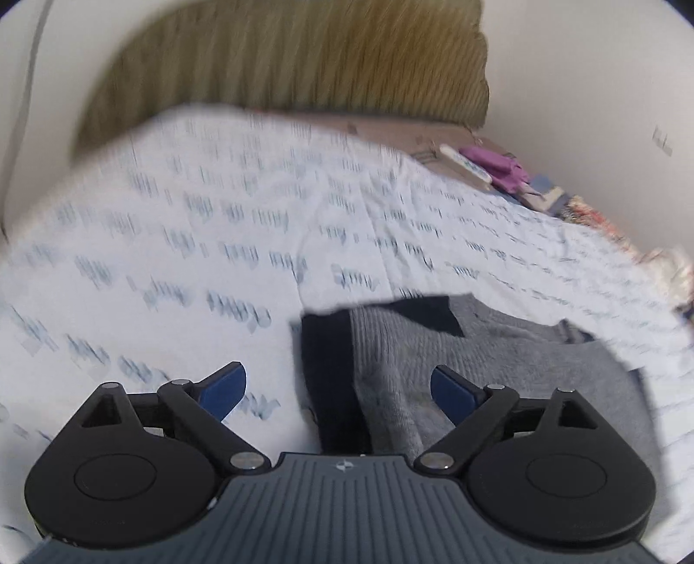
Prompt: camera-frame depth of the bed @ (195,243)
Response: About 258 millimetres

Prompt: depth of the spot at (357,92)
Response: About 899 millimetres

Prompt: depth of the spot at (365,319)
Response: About 234 millimetres

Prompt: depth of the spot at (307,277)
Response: About 272 millimetres

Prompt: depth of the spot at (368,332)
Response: About 222 millimetres

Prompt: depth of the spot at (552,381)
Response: About 233 millimetres

